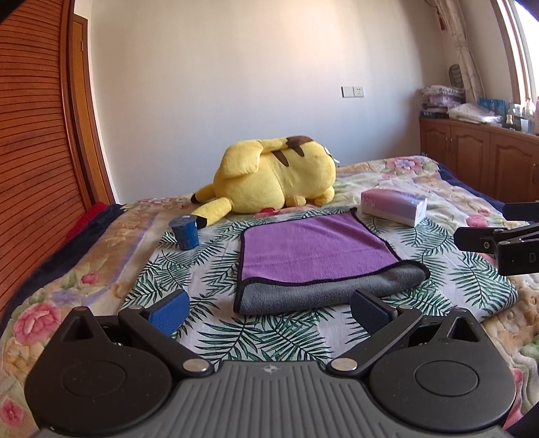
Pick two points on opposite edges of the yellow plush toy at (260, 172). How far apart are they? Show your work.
Real size ≈ 20.8 cm
Edges: (254, 139), (267, 207)
Size in the image = √((267 − 254)² + (207 − 139)²) = 69 px
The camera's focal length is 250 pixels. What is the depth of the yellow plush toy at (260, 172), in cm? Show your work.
Distance from the camera = focal length × real size ÷ size in the image = 250 × 20.8 ÷ 69 = 75.4 cm
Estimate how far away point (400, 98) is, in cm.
151.4
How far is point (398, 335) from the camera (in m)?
0.071
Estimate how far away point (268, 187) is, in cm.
70.9
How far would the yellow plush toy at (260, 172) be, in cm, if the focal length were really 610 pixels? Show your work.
Distance from the camera = focal length × real size ÷ size in the image = 610 × 20.8 ÷ 69 = 183.9 cm
